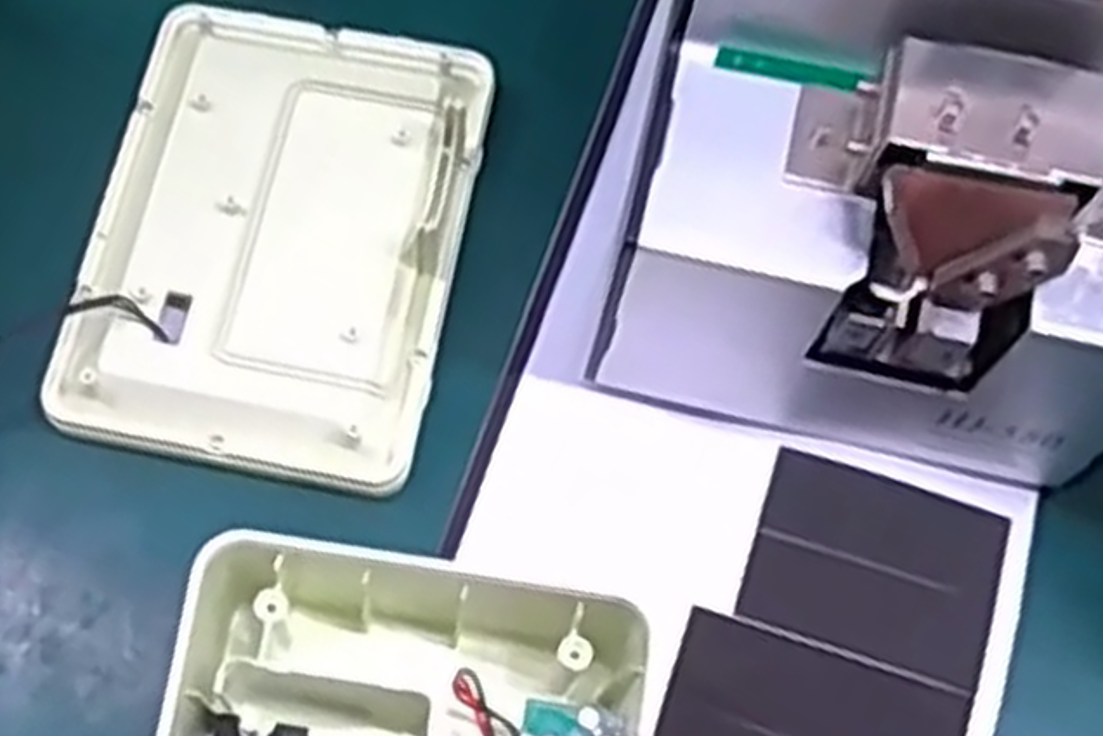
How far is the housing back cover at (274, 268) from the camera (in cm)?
37.6
